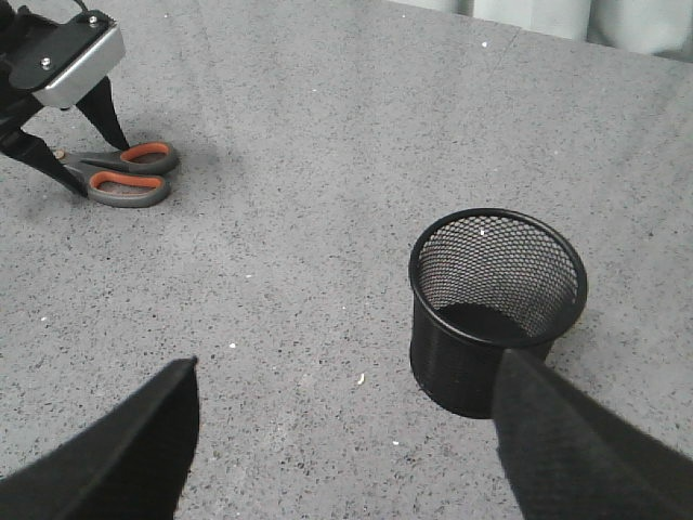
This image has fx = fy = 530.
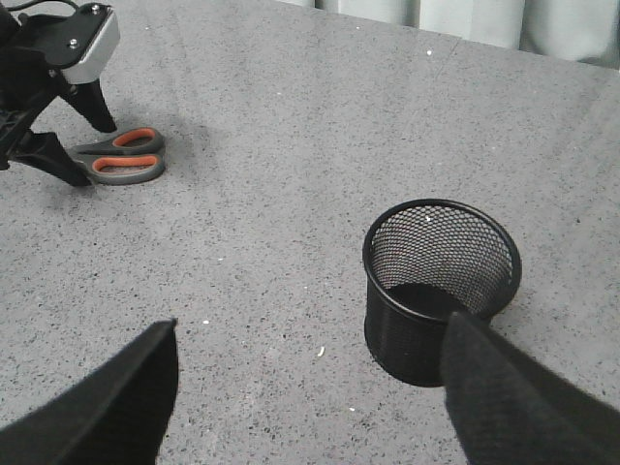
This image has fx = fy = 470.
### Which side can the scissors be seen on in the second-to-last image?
left

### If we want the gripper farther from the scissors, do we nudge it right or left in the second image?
right

